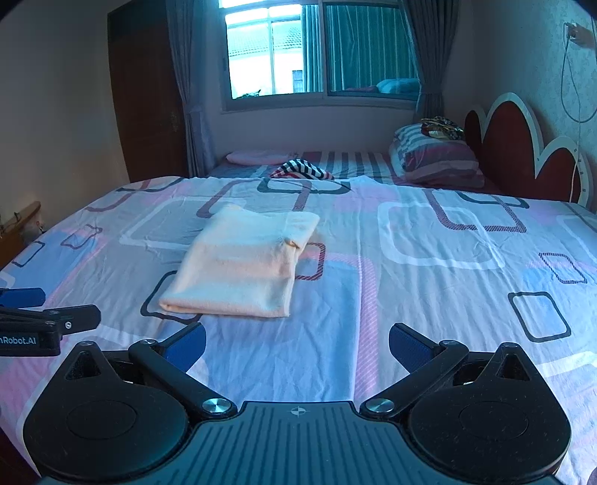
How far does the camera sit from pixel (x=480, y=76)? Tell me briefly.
4.6 feet.
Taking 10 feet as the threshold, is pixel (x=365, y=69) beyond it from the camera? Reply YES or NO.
NO
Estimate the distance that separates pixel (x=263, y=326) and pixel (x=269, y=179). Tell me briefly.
approx 1.8 feet
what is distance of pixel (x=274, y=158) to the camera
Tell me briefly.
Maybe 6.2 feet.
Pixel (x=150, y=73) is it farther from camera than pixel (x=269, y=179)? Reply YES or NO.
YES
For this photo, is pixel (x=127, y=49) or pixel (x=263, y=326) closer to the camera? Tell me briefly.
Pixel (x=263, y=326) is closest.
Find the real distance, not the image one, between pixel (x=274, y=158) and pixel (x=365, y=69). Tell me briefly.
Close to 3.6 feet.
